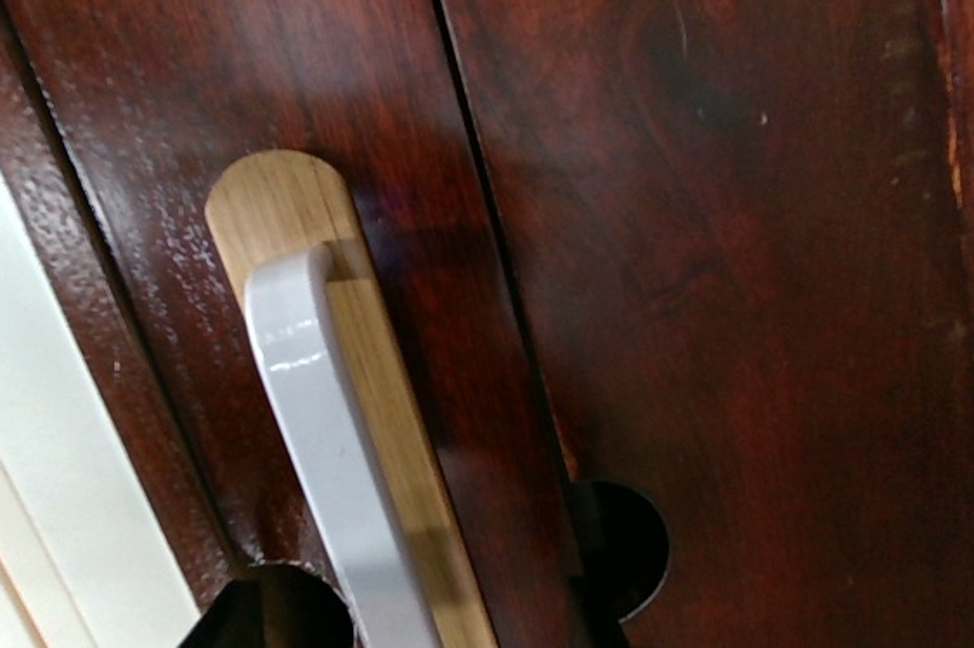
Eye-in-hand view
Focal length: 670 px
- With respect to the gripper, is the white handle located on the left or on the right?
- Left
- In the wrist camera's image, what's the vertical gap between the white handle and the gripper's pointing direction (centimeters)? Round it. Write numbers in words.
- Six centimetres up
